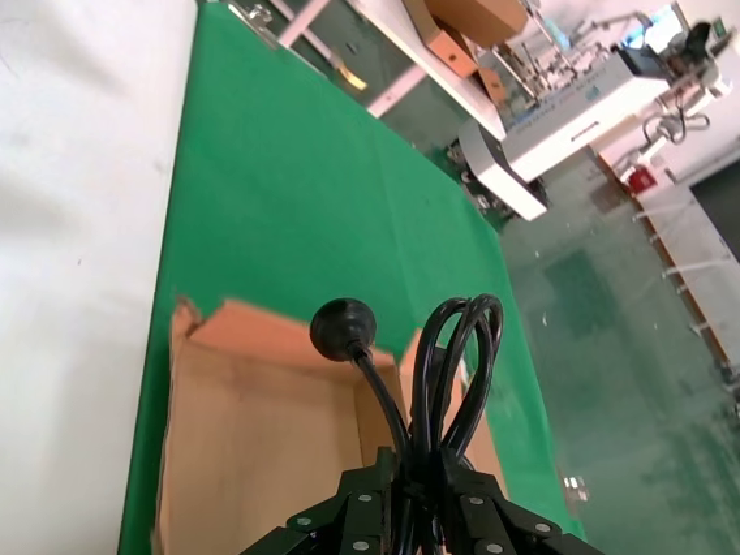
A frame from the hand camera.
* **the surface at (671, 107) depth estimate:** 8.7 ft
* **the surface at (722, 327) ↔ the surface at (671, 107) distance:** 14.6 ft
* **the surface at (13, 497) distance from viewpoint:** 0.8 ft
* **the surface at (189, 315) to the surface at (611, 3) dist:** 20.4 ft
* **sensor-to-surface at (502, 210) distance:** 10.5 ft
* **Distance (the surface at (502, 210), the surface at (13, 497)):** 10.4 ft
